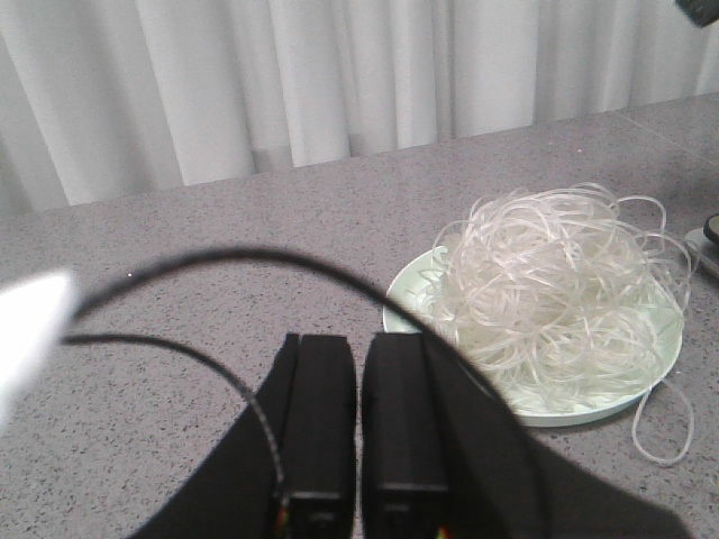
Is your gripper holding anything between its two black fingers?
No, nothing can be seen held between them.

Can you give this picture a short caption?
Plate of glassy noodle-like strands on speckled tabletop

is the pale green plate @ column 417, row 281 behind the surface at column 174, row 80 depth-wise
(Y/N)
N.

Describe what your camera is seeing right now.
Past my black gripper and some blurred dark cables, I see a pale green plate heaped with thin, translucent noodle-like strands on a speckled grey surface, with white curtain-like folds behind it.

